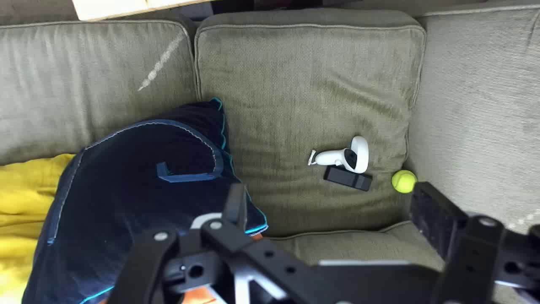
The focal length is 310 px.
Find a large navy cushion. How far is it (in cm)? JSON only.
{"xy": [130, 190], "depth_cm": 49.2}
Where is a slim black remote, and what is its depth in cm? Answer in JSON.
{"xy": [348, 177], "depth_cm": 83.6}
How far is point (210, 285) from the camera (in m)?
0.115
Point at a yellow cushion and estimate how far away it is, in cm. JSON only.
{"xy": [33, 211], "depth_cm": 69.8}
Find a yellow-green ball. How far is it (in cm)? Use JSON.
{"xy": [404, 181], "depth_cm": 83.2}
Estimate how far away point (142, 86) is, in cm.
74.4
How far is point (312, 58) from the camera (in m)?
0.744
